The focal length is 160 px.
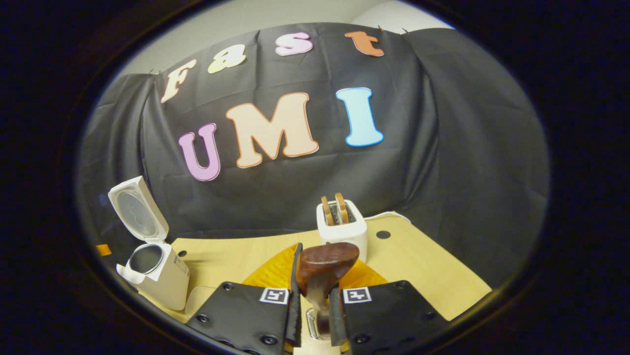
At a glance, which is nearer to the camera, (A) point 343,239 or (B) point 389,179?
(A) point 343,239

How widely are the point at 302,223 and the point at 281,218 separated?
10.5cm

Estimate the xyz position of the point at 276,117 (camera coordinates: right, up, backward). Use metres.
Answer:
(-0.161, 0.311, -0.618)

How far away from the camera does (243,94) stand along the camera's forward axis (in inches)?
22.67

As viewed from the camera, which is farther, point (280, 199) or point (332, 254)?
point (280, 199)

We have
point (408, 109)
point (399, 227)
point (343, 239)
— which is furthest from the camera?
point (408, 109)

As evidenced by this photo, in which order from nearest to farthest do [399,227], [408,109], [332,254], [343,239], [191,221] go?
[332,254], [343,239], [399,227], [408,109], [191,221]

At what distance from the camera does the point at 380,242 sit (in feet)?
1.600

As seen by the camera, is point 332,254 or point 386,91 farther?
point 386,91

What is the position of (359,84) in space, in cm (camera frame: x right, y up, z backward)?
(21.3, 52.5, -60.4)

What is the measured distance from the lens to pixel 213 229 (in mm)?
712

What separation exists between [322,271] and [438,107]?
97.6cm

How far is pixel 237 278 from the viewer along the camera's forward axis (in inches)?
15.15

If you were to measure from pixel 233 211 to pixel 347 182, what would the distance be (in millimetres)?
569

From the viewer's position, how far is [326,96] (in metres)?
0.616

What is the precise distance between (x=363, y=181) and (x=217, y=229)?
800mm

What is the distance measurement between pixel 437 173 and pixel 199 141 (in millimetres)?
1239

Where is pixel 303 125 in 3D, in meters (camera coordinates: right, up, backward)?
(-0.047, 0.267, -0.636)

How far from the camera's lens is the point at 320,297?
72 millimetres

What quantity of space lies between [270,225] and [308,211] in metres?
0.207

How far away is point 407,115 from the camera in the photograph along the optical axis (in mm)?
603

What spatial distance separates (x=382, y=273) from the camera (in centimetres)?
35.1

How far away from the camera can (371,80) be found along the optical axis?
0.598 meters
